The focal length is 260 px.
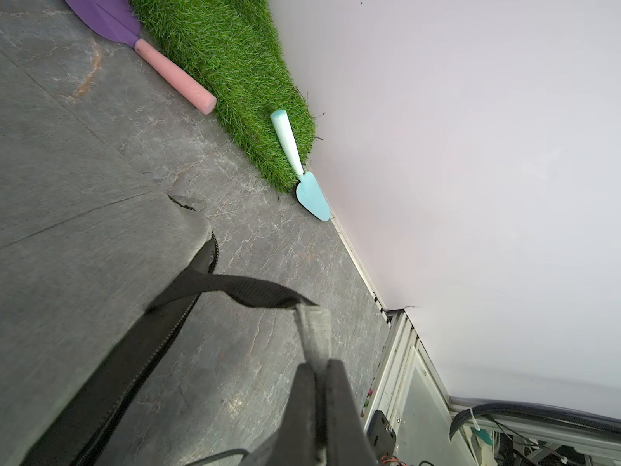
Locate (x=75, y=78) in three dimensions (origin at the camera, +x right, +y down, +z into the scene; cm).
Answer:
(-24.4, -14.9, 27.1)

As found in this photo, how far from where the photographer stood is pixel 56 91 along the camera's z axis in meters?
0.258

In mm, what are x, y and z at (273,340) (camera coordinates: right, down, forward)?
(-51, 139, 363)

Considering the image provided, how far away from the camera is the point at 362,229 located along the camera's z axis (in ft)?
1.916

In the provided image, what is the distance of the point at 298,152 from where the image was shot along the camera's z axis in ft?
1.476

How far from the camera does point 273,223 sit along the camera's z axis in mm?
412

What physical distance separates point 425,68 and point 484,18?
8.3 cm

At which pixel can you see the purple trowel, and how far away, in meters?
(108, 21), 0.300 meters

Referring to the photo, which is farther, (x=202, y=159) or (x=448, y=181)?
(x=448, y=181)

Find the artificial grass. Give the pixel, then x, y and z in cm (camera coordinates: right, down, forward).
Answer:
[228,72], at (-11.4, -20.8, 36.0)

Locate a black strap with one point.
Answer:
[236,287]

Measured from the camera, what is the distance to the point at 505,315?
20.41 inches

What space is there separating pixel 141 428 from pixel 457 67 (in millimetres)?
552

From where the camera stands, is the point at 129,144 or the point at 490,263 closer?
the point at 129,144

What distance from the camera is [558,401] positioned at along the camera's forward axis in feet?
1.794

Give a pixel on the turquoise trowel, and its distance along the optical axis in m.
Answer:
(313, 198), 0.479 m

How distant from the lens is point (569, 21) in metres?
0.299

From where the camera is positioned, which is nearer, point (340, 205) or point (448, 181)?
point (448, 181)

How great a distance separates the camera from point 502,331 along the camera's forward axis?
53.9 cm

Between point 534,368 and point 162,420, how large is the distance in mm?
681

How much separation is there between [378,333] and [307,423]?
0.514 m
